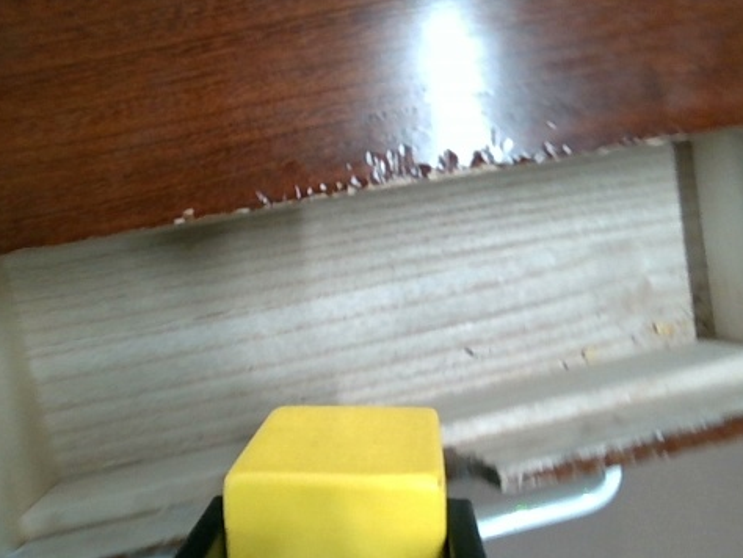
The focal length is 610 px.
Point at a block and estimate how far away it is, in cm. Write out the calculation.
Location: (334, 552)
Edges: (226, 540), (444, 540)
Span in pixels = 444 − 226 = 218 px
Physical span ≈ 4.8 cm
Distance = focal length × physical span / span in pixels = 610 × 4.8 / 218 = 13.4 cm
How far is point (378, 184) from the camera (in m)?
0.176
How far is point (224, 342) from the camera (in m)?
0.261
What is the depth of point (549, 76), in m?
0.179
